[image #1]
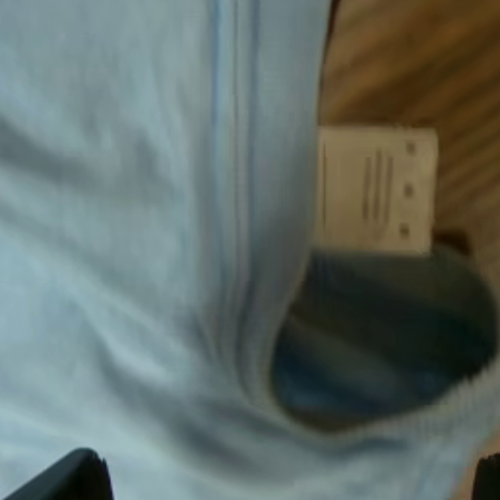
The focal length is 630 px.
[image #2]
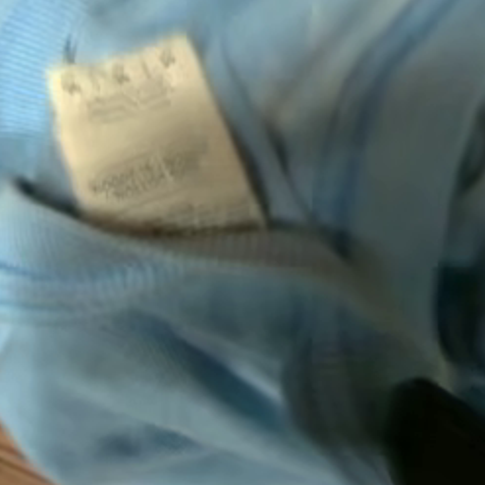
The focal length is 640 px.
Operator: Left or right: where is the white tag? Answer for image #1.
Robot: right
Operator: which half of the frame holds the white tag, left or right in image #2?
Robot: left
